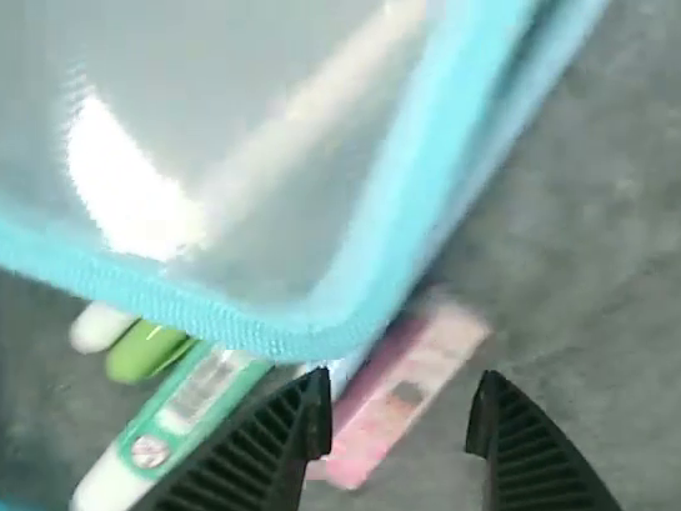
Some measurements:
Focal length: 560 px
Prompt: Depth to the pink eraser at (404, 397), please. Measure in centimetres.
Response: 15.2 centimetres

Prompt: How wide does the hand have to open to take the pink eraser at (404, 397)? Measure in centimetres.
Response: 2.1 centimetres

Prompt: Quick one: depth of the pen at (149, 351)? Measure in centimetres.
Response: 15.0 centimetres

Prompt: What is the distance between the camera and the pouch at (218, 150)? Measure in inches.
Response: 5.7 inches

